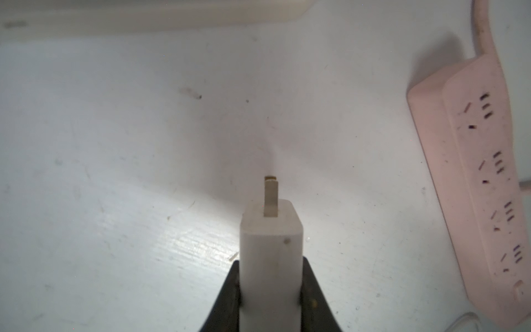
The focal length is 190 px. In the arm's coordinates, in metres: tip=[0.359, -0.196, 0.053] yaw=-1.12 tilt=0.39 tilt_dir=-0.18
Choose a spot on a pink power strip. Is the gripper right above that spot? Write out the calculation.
Pink power strip: at (460, 107)
Spot straight below the gripper: (264, 267)
Gap right in the picture ≈ 0.132 m
Gap up in the picture ≈ 0.078 m
Picture right, in the arm's axes = (cos(yaw), sin(yaw)) = (cos(-1.12), sin(-1.12)) = (0.436, -0.900)
Picture up, in the arm's axes = (-sin(yaw), cos(yaw)) = (0.900, 0.436)
Move = gap right × picture right + gap up × picture up = 0.132 × (0.436, -0.900) + 0.078 × (0.900, 0.436) = (0.128, -0.085) m
Target = tip + move = (0.359, -0.196) + (0.128, -0.085) = (0.487, -0.281) m
Distance to move = √(0.128² + (-0.085)²) = 0.154 m
Lined up (within 0.02 m)? 0.154 ≥ 0.02, so no
